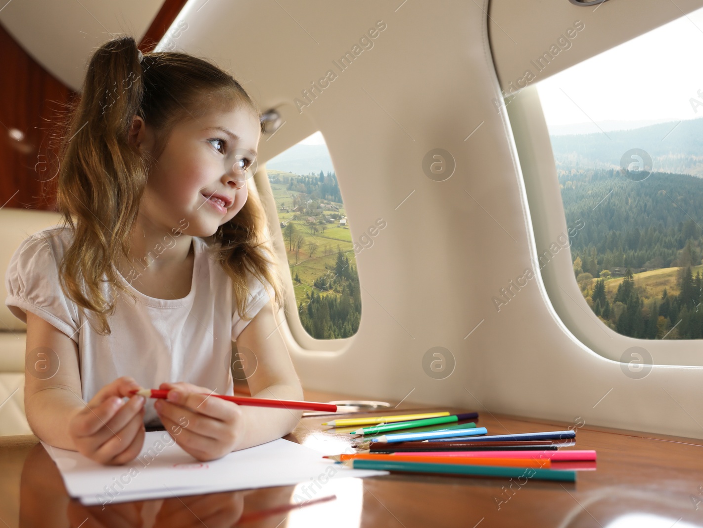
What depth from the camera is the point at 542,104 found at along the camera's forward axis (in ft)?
3.41

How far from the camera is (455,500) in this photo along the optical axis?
49 cm

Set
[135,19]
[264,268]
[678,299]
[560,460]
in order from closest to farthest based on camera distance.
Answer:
[560,460] → [678,299] → [264,268] → [135,19]

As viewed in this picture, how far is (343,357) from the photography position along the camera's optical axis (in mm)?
1571

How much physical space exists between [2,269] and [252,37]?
90 cm

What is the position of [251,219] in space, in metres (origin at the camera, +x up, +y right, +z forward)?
(0.10, -0.23, 1.19)

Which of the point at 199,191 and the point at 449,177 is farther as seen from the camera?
the point at 449,177

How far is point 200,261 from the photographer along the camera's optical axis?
3.64 ft

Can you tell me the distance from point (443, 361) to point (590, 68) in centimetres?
66

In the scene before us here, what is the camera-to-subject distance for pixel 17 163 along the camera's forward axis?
2.36m

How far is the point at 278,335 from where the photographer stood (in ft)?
3.40

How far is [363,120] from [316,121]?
19cm

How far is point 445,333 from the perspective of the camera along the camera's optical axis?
121 cm

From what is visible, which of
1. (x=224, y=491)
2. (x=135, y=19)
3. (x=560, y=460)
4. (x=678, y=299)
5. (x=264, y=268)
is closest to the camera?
(x=224, y=491)

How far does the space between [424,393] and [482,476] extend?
713 mm

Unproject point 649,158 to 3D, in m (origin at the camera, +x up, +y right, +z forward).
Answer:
(0.18, 0.51, 0.92)

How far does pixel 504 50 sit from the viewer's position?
38.2 inches

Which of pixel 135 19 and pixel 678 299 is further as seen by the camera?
pixel 135 19

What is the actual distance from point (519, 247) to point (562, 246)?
9cm

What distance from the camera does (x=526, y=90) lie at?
104cm

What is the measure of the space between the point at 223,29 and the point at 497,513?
1444 millimetres

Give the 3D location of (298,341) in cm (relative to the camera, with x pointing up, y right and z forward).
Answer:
(-28, -19, 195)

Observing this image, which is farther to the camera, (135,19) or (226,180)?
(135,19)
